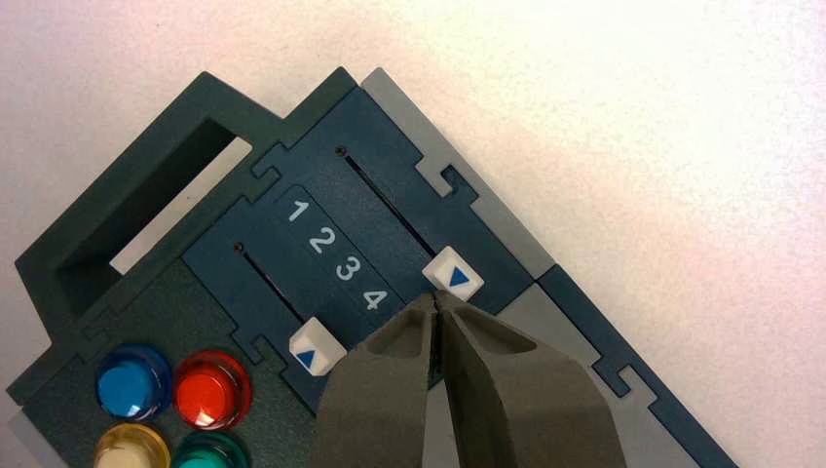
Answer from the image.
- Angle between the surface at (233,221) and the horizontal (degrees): 1°
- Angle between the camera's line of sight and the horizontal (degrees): 86°
